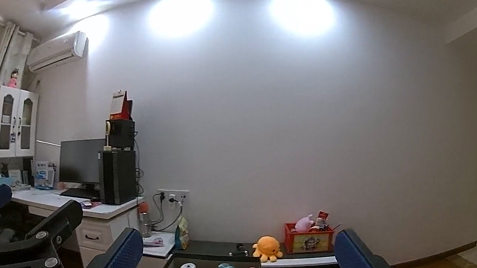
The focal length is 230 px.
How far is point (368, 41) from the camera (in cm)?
160.1
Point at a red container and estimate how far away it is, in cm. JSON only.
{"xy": [312, 242], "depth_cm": 147.1}
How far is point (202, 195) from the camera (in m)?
1.70
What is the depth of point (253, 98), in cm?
166.4
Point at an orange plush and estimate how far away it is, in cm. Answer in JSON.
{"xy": [267, 247], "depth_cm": 140.1}
